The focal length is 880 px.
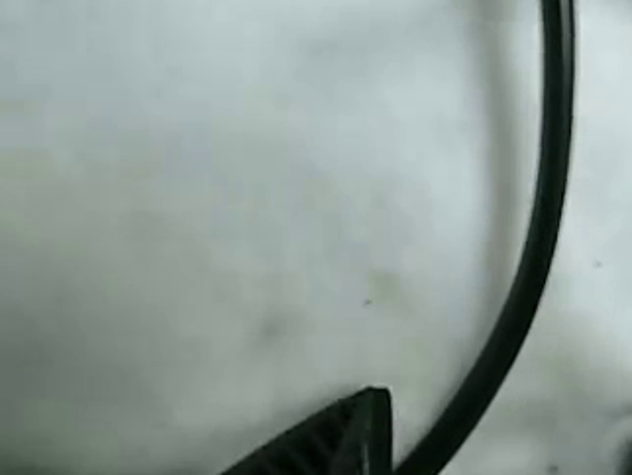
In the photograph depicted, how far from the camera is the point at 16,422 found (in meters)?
0.136

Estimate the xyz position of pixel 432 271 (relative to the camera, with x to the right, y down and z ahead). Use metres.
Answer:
(0.015, 0.004, 0.116)

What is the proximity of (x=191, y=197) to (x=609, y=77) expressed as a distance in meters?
0.055

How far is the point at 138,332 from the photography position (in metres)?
0.127

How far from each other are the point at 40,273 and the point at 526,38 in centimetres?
7.1

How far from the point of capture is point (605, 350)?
4.55 inches

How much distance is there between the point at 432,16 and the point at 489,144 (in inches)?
0.65

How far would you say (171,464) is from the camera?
0.439 ft

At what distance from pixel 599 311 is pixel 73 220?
0.231 ft

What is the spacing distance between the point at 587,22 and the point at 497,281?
0.034 m

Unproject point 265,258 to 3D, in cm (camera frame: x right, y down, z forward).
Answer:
(-0.7, 0.3, 12.0)

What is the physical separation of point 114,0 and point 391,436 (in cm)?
6.7

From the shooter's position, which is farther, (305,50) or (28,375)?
(28,375)

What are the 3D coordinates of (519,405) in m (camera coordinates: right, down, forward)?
(0.028, 0.024, 0.121)

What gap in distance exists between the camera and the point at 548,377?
0.389ft

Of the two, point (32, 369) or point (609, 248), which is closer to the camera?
point (609, 248)

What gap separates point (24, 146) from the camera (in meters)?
0.121

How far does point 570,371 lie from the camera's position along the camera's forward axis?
4.62 inches

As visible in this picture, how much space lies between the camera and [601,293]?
0.113m

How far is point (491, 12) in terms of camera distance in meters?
0.104

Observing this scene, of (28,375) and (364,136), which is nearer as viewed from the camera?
(364,136)
